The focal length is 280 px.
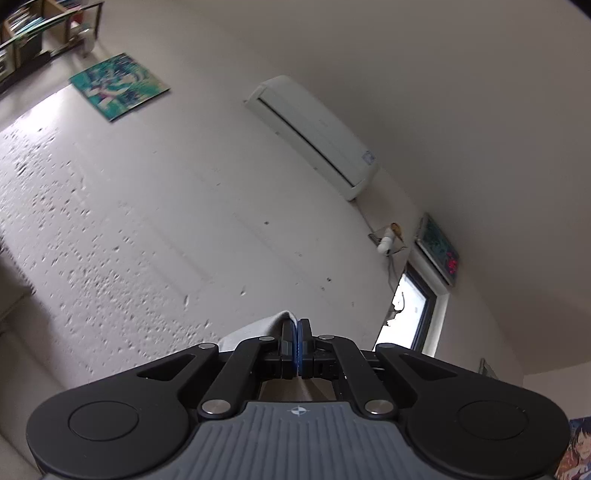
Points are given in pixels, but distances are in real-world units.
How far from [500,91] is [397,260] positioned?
120.3 centimetres

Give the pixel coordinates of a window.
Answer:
(412,313)

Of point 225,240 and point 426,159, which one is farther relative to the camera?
point 426,159

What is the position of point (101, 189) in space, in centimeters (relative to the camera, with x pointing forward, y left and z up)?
(95.6, 81.5, 22.6)

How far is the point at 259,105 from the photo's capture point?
145.3 centimetres

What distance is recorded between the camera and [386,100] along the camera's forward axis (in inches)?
58.89

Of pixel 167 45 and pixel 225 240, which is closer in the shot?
pixel 225 240

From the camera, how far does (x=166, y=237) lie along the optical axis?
1.024 m

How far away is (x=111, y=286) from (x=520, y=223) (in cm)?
228.6

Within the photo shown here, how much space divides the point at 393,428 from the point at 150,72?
1.847 meters

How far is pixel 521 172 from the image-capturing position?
126.0cm

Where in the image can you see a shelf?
(37,36)

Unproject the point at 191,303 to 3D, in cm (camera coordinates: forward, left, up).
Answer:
(97.9, 38.9, -23.3)

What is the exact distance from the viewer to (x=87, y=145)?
0.978 meters

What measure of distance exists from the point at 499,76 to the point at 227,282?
1.754 m

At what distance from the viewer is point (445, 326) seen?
1542 mm

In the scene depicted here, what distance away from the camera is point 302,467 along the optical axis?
0.130ft

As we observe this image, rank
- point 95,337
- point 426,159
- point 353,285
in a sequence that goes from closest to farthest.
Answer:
point 95,337
point 353,285
point 426,159

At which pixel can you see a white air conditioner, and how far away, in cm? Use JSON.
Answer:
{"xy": [315, 133], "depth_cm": 144.8}

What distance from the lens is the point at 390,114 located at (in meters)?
1.542

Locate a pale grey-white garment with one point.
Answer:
(255, 329)
